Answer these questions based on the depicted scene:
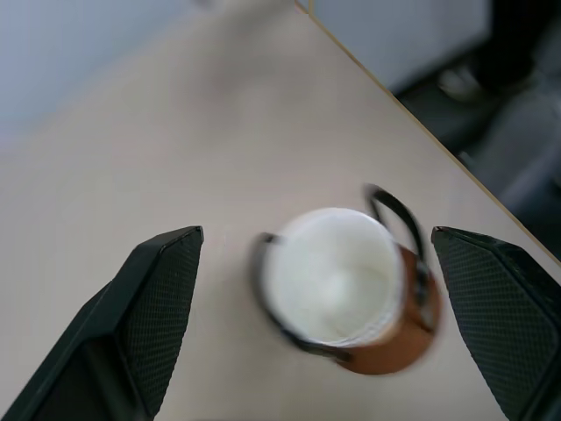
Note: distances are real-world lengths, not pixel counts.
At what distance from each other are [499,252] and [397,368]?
20.8 centimetres

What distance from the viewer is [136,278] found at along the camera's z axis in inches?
2.63

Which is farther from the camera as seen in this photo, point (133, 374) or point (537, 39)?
point (537, 39)

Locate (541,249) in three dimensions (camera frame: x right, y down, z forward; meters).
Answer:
(0.191, 0.027, 0.250)

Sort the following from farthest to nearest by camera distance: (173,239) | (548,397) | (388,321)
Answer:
1. (388,321)
2. (173,239)
3. (548,397)

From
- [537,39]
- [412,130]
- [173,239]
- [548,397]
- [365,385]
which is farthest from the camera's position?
[537,39]

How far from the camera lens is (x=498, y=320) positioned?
73 millimetres

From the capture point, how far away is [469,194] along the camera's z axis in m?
0.287

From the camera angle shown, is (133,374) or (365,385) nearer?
(133,374)

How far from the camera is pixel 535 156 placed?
38.5 cm

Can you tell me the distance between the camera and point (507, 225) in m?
0.266

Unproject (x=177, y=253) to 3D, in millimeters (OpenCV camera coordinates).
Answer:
(-25, 10, 83)

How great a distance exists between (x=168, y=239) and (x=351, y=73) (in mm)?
363

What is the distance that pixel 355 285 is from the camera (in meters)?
0.235

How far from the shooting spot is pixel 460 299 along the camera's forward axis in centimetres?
8.9

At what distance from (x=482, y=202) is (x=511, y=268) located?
0.795 feet

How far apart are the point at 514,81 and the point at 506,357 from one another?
44.93 inches

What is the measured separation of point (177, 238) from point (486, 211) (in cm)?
27.1

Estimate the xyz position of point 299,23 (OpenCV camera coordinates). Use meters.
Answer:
(0.025, -0.252, 0.456)

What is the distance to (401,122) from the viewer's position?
34.0cm

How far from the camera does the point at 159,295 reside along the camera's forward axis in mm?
71

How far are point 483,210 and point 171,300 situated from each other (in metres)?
0.275

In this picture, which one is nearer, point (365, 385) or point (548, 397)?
point (548, 397)
